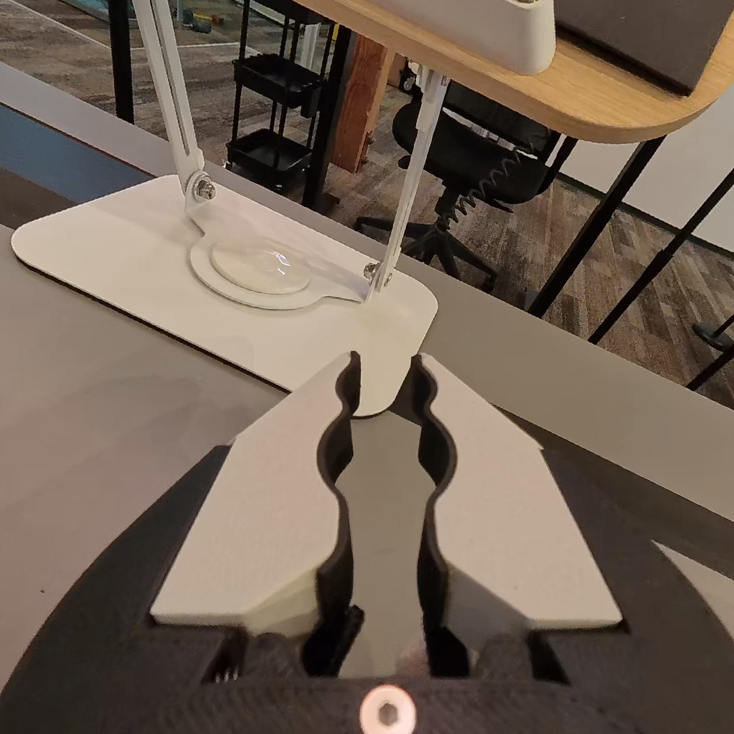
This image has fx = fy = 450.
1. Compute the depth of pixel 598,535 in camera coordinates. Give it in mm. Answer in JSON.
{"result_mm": 72}
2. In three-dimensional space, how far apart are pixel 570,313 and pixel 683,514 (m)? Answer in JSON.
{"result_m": 2.107}
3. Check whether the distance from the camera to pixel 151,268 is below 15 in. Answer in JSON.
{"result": true}
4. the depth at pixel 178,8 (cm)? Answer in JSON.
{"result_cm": 361.3}
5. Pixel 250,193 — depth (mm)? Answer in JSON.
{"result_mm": 392}
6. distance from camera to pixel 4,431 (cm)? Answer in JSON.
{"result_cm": 18.1}
